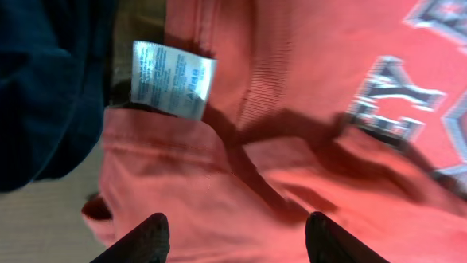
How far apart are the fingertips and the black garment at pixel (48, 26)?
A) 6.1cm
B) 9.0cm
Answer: B
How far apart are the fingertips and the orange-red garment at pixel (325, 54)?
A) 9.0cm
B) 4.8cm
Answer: A
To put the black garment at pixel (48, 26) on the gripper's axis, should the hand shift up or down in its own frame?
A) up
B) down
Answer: A
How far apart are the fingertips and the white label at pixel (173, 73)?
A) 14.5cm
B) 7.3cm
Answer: B
